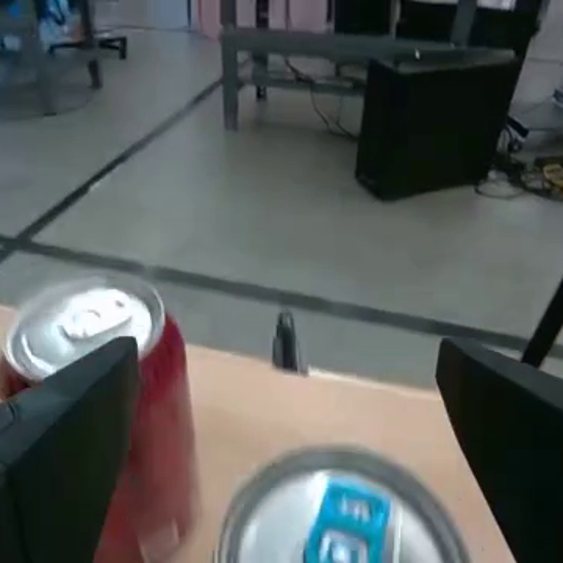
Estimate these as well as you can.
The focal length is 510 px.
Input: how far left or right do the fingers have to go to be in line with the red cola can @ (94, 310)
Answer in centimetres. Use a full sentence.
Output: With respect to the gripper tips, the lateral displacement of the red cola can @ (94, 310) is 6.8 centimetres to the left.
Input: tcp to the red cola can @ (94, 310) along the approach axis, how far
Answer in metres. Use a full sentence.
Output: Along the gripper's pointing direction, the red cola can @ (94, 310) lies ahead of the fingertips by 0.069 metres.
